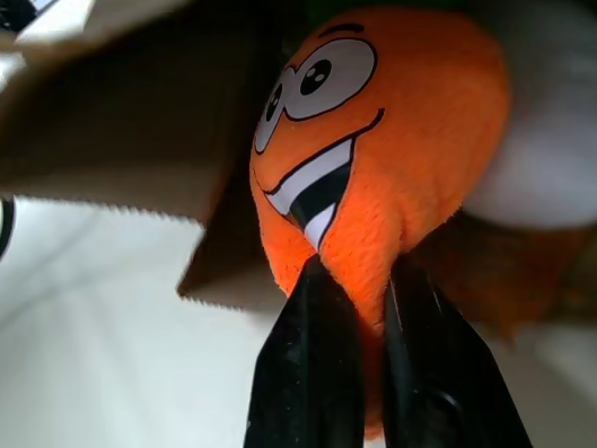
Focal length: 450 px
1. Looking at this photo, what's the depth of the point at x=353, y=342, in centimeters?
6.7cm
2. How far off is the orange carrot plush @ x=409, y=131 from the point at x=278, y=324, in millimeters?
40mm
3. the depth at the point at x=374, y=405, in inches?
2.9in
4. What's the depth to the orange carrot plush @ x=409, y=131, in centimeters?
7.7cm
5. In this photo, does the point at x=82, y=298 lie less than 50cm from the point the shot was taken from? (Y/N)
Y
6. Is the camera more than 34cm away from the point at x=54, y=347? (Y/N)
N
